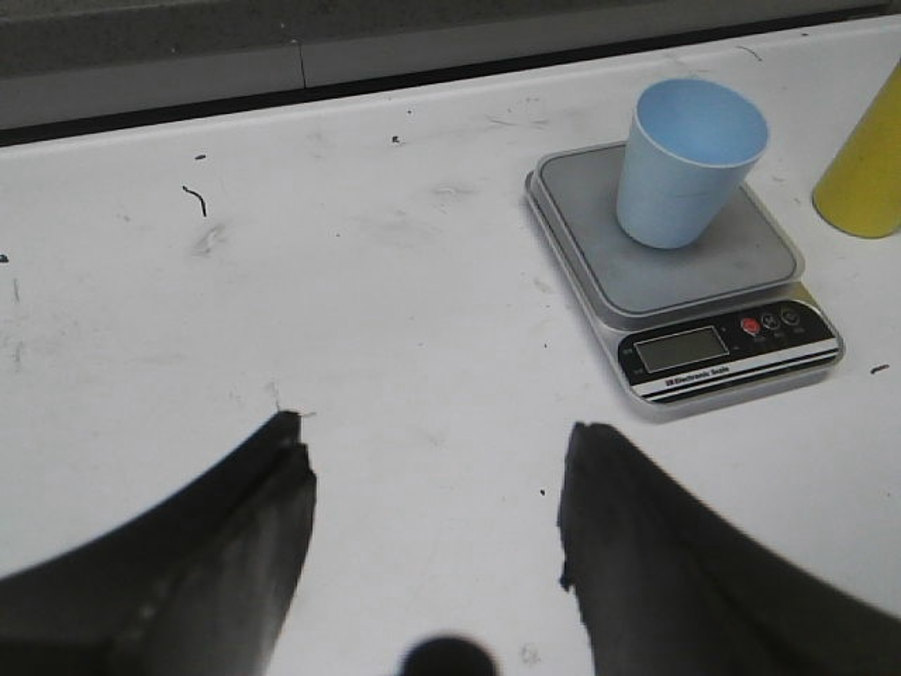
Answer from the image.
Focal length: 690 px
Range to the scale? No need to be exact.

~0.43 meters

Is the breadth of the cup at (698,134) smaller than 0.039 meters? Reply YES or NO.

NO

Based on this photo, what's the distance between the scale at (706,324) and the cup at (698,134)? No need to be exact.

~0.12 meters

